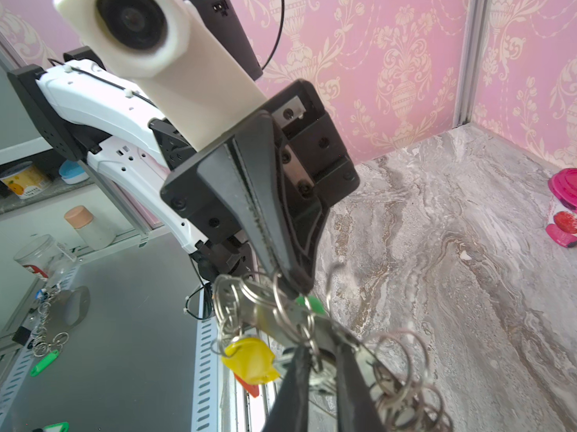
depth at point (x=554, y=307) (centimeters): 35.7
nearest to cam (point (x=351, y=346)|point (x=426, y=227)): point (x=351, y=346)
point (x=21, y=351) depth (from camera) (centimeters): 62.4
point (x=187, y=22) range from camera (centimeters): 10.6
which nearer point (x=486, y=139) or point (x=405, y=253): point (x=405, y=253)
